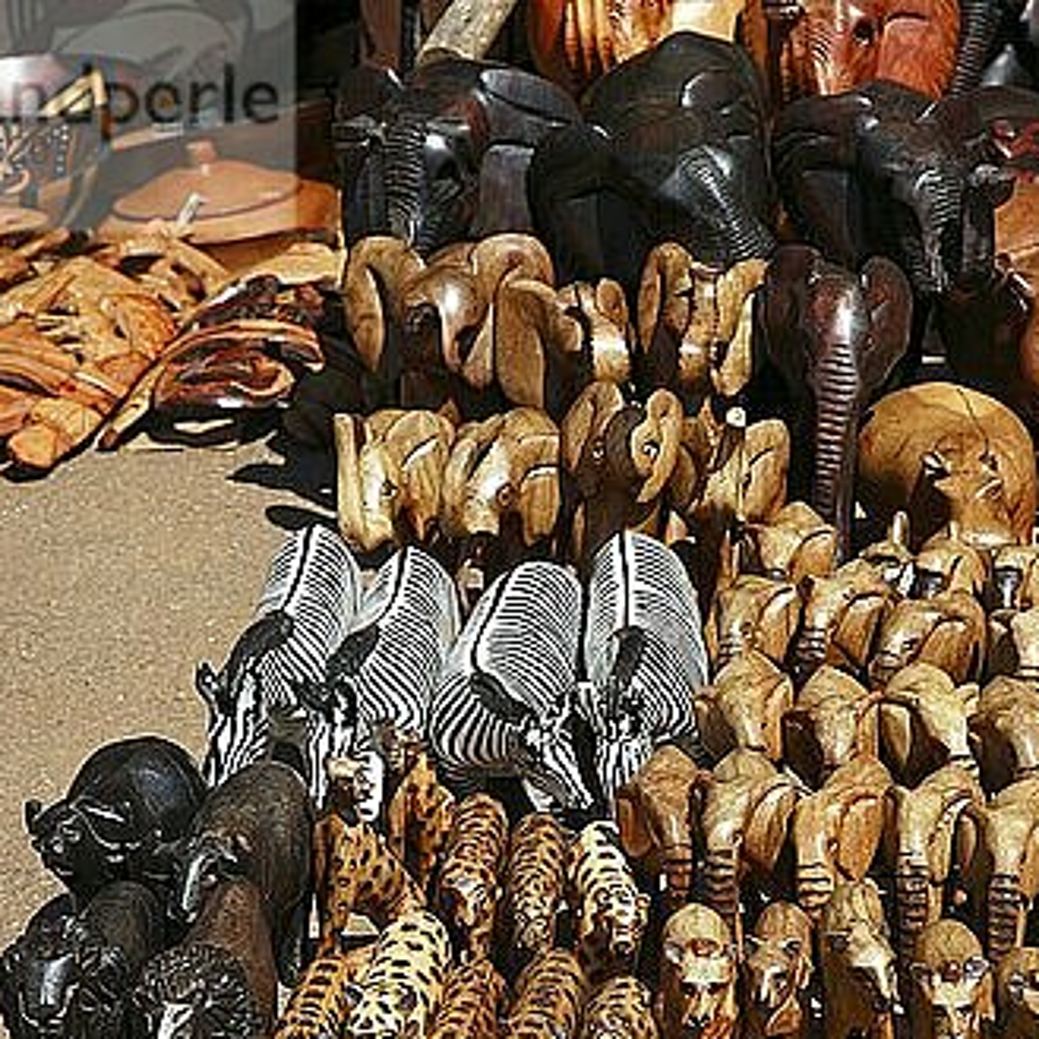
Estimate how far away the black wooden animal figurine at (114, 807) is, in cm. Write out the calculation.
Endpoints: (24, 805), (201, 804)
Physical size ~ 29.4 cm
Apparent size = sqrt((201 - 24)**2 + (805 - 804)**2) = 177 px
Focal length ~ 2820 px
Depth = focal length * physical size / apparent size = 2820 * 29.4 / 177 = 468.4 cm
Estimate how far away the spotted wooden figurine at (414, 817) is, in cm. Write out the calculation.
Endpoints: (418, 738), (423, 890)
Physical size ~ 26.7 cm
Apparent size = sqrt((423 - 418)**2 + (890 - 738)**2) = 152 px
Depth = focal length * physical size / apparent size = 2820 * 26.7 / 152 = 495.4 cm
